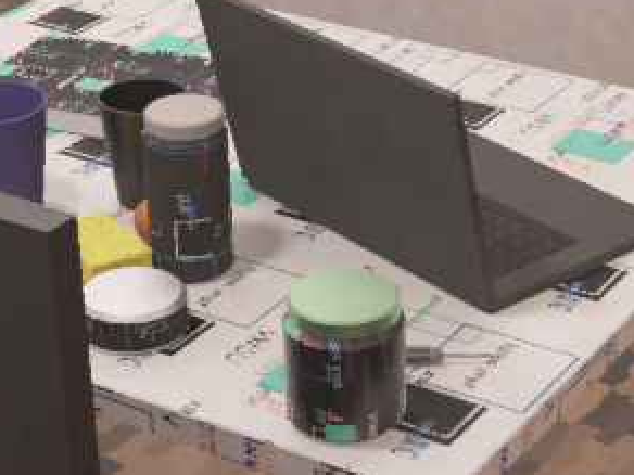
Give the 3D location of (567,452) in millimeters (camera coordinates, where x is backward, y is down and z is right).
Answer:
(-2919, 325, 379)

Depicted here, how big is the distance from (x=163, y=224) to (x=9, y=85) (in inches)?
8.49

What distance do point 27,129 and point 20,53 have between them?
0.375 metres

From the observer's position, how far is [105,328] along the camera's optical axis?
1.474 meters

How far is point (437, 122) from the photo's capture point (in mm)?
1439

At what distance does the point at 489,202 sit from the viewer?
167.5 cm

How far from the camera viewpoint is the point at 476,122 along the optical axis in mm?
1858

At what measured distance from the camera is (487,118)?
186.7 cm

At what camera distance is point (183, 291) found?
1502 millimetres

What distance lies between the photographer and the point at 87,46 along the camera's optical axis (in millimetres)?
1982

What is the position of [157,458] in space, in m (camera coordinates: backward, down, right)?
(-2.930, 0.333, -0.240)

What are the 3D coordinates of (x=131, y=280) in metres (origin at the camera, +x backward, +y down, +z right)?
(-1.517, 0.034, -0.144)

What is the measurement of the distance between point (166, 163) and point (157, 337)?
0.143 m

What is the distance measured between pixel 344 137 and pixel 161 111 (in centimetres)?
14.7

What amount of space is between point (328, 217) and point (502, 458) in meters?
0.353

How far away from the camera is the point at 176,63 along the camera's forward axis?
76.27 inches

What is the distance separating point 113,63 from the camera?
1.940 meters
